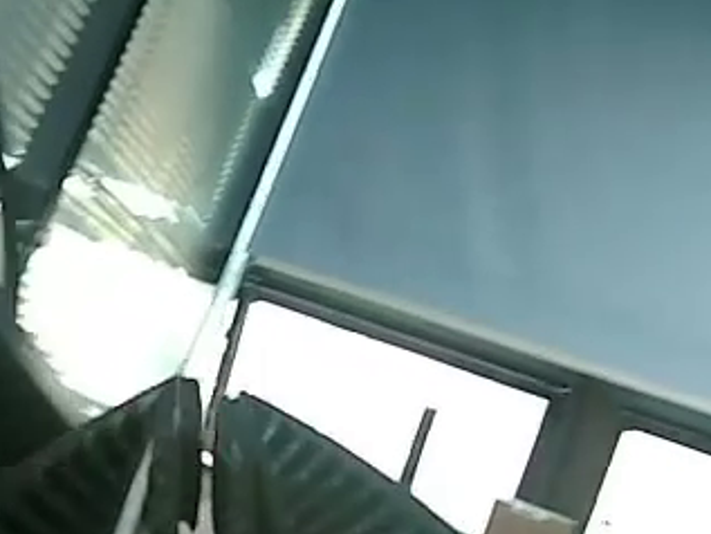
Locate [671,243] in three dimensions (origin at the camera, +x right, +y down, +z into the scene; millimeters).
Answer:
(602, -46, 1998)

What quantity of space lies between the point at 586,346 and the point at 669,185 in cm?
35.0

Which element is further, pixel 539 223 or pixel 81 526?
pixel 539 223

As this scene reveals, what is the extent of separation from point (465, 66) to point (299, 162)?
39.1 centimetres

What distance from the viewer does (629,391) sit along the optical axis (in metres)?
2.086

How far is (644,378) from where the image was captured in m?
1.985

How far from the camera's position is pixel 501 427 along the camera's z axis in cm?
213.2

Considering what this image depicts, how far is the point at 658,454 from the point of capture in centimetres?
210.8

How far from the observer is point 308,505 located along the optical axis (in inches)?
4.23

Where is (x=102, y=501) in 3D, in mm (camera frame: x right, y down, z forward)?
(-28, 26, 110)

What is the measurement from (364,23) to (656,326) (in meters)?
0.841

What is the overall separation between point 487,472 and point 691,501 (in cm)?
39.8

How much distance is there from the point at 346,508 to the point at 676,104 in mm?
2038

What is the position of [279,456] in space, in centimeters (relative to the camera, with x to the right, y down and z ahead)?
(-0.9, 2.2, 11.7)

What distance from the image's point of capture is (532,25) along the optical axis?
206.8 cm

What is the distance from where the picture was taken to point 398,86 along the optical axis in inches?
82.58

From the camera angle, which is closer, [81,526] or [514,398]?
[81,526]

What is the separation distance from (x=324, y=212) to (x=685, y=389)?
775mm

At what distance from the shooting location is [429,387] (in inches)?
85.11

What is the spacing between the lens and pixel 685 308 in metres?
1.986

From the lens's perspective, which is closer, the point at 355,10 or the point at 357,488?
the point at 357,488
